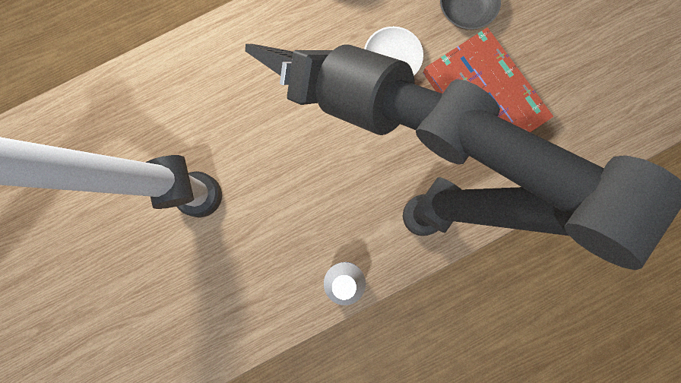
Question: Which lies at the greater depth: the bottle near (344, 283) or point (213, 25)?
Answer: Point (213, 25).

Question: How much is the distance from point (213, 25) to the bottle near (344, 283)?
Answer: About 56.2 cm.

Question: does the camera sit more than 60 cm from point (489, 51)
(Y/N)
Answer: Y.

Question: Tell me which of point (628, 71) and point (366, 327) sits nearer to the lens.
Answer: Point (628, 71).

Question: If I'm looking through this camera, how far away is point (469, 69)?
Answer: About 86.6 cm.

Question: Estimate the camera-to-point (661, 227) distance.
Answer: About 31.2 cm.

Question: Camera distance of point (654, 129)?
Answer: About 87.4 cm.

